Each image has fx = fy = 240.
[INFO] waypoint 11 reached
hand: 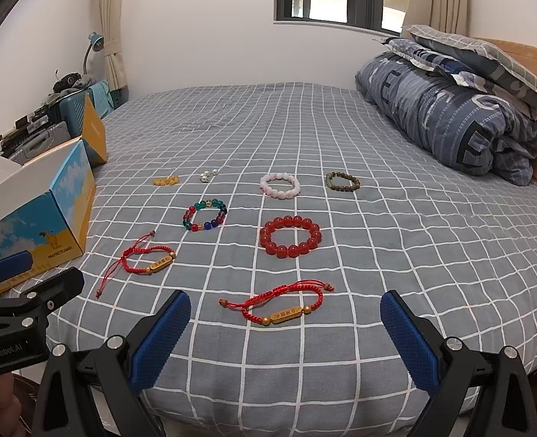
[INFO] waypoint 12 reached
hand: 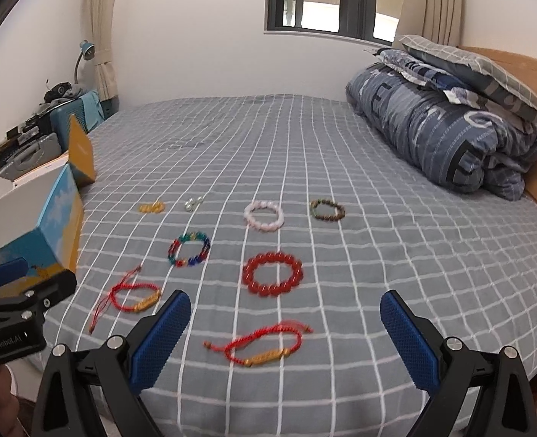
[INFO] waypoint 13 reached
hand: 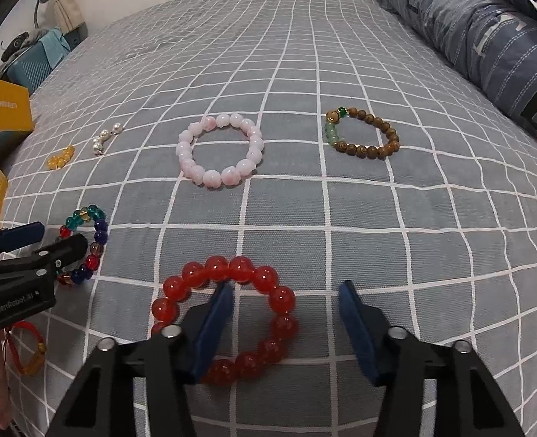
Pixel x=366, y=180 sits 0.149 m from the camera.
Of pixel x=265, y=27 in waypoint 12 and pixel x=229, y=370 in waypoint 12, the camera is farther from pixel x=265, y=27 in waypoint 12.
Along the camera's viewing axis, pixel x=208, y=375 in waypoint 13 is 0.094 m out.
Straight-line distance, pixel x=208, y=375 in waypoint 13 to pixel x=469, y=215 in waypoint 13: 0.199 m.
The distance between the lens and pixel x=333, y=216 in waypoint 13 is 0.136 m.
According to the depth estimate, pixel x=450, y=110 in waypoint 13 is 0.196 m from the camera.
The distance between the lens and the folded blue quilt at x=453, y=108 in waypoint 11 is 0.418 m.
